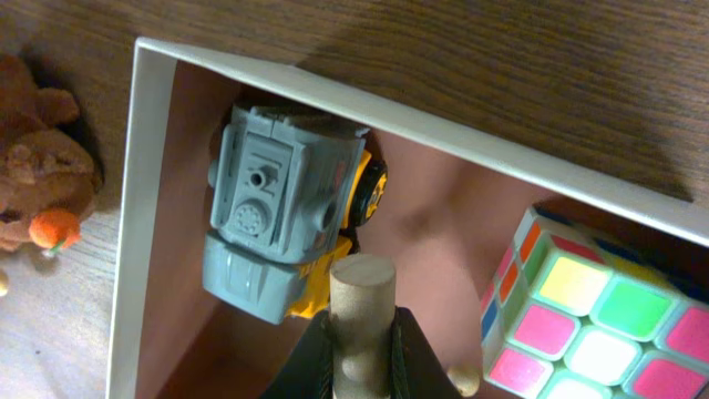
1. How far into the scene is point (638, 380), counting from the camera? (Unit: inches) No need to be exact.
4 inches, roughly.
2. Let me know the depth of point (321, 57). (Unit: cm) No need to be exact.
Close to 18 centimetres.
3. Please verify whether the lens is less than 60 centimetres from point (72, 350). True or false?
true
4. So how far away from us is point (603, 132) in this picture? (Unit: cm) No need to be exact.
The depth is 15 centimetres.
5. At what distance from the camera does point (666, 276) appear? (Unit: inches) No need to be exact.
Maybe 5 inches.
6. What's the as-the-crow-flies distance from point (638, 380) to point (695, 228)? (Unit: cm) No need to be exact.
Approximately 6 centimetres.
